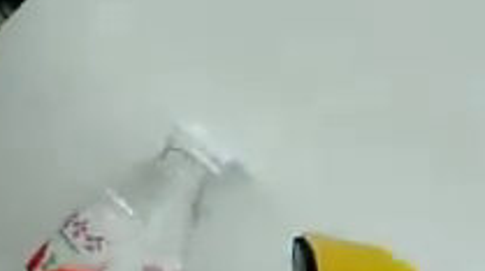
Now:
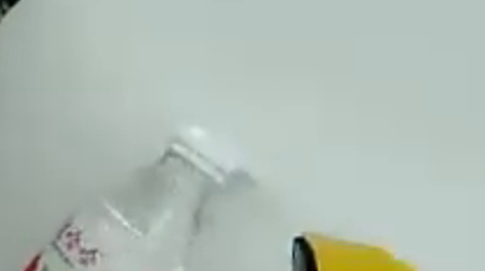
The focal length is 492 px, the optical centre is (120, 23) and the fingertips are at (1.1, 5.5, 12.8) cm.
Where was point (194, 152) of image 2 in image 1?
[194, 146]
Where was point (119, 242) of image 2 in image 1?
[124, 230]
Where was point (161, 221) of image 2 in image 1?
[161, 211]
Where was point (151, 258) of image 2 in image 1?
[152, 247]
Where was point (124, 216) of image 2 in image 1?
[128, 205]
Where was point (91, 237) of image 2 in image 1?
[97, 225]
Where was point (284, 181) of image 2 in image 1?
[278, 177]
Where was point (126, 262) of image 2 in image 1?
[130, 250]
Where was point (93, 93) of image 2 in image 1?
[95, 93]
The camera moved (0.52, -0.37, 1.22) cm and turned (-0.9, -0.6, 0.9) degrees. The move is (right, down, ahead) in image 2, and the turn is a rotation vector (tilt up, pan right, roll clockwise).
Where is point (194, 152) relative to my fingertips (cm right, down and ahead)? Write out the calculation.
Same point in image 1: (194, 146)
Lens distortion: small
Corrected for the turn = (194, 146) rotated by (0.9, 0.6, -0.9) degrees = (201, 137)
Shift in y = 137 - 152 = -15 px
Pixels from centre = 137 - 23 = 114 px
Depth = (focal length · move down - pixels from centre · move ahead) / shift = (492 · (-0.37) - 114 · 1.22) / (-15) = (-182.04 - 139.08) / (-15) = -321.12 / (-15) = 21.4 cm
Right of the camera ≈ 3.3 cm
Down from the camera ≈ 5.8 cm
Offset = (right, down, depth) - fingertips = (3.3, 5.8, 21.4) - (1.1, 5.5, 12.8) = (2.2, 0.3, 8.6) cm
Is that point where the fingertips would close? no
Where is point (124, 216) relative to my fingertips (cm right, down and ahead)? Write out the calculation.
Same point in image 1: (128, 205)
Lens distortion: large, but it has little effect on this depth
Corrected for the turn = (128, 205) rotated by (0.9, 0.6, -0.9) degrees = (136, 196)
Shift in y = 196 - 216 = -20 px
Pixels from centre = 196 - 23 = 173 px
Depth = (focal length · move down - pixels from centre · move ahead) / shift = (492 · (-0.37) - 173 · 1.22) / (-20) = (-182.04 - 211.06) / (-20) = -393.1 / (-20) = 19.7 cm
Right of the camera ≈ 0.2 cm
Down from the camera ≈ 8.2 cm
Offset = (right, down, depth) - fingertips = (0.2, 8.2, 19.7) - (1.1, 5.5, 12.8) = (-0.9, 2.7, 6.9) cm
Is that point where the fingertips would close? no
